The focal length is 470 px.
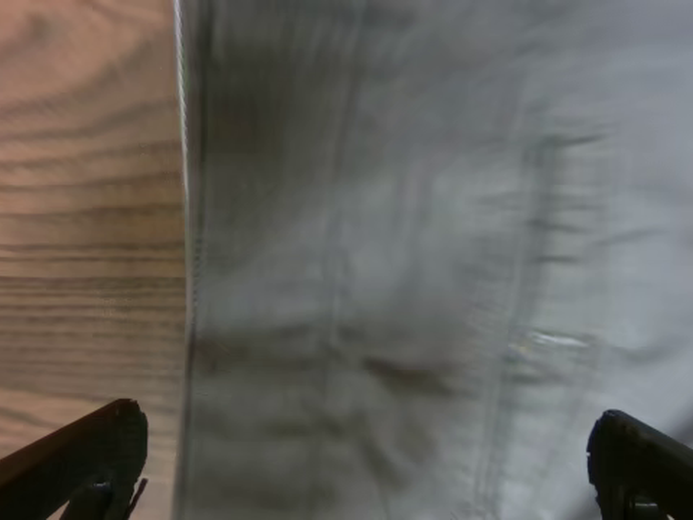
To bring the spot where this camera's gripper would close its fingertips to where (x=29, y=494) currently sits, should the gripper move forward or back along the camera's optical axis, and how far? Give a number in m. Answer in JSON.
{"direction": "back", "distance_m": 0.028}

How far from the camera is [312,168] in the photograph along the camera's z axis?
0.485 ft

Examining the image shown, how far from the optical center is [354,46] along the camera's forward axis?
13.8 cm

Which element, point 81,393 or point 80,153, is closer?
point 80,153

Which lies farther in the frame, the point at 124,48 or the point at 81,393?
the point at 81,393

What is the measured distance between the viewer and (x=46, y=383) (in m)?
0.166

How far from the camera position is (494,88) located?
141mm

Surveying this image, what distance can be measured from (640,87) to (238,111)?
125 millimetres

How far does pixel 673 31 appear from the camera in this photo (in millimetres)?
137

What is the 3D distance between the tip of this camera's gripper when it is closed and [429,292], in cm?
7.3

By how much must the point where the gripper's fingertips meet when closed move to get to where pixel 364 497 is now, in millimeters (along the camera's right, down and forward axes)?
(3, 59, 87)

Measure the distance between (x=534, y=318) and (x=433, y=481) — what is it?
7.6 cm

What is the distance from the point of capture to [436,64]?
139mm

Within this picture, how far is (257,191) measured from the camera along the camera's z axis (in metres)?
0.150

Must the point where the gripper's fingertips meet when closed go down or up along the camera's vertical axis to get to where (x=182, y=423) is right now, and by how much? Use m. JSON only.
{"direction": "down", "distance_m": 0.025}

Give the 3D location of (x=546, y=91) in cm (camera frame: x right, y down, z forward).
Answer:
(6.2, -5.2, 14.1)

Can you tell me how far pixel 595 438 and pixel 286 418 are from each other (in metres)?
0.110

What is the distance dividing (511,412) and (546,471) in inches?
1.29

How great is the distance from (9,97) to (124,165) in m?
0.036

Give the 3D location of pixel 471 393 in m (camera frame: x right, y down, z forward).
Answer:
(0.046, 0.050, 0.171)

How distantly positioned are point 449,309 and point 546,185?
5.2cm

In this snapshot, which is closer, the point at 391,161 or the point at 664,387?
the point at 391,161

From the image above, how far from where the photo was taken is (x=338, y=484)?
180 millimetres

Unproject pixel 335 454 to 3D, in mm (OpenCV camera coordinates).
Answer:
(-4, 73, 177)

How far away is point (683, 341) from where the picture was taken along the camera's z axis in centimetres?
16.7
